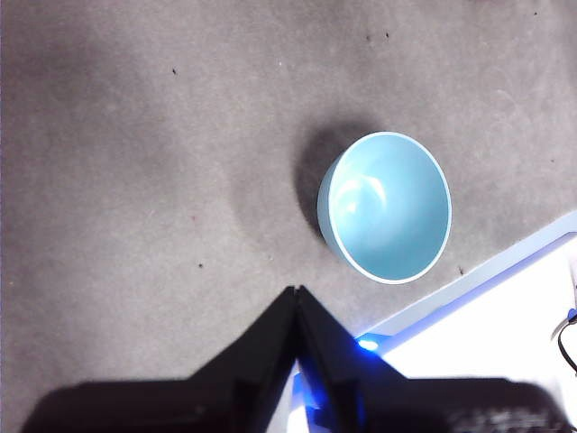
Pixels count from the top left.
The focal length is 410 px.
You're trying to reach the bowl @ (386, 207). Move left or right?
right
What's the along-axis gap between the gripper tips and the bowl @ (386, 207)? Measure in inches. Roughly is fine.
10
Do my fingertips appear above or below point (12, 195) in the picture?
below
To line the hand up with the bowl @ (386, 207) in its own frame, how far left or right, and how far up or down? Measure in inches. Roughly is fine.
right by 3, down by 2
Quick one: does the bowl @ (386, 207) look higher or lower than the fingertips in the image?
higher
